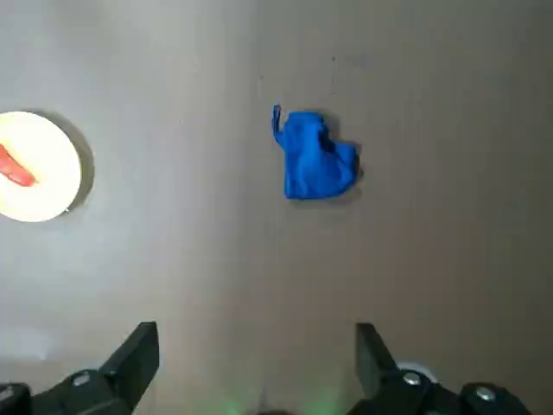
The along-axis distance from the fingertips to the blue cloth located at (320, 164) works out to 40.1 cm.
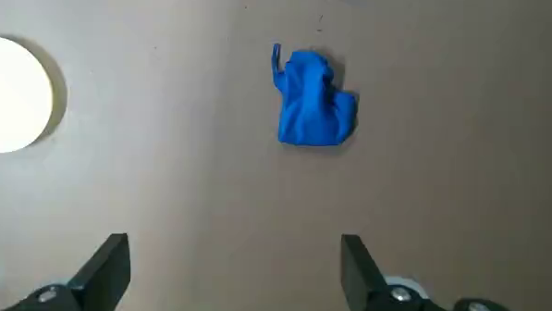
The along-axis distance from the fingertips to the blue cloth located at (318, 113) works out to 39.2 cm.
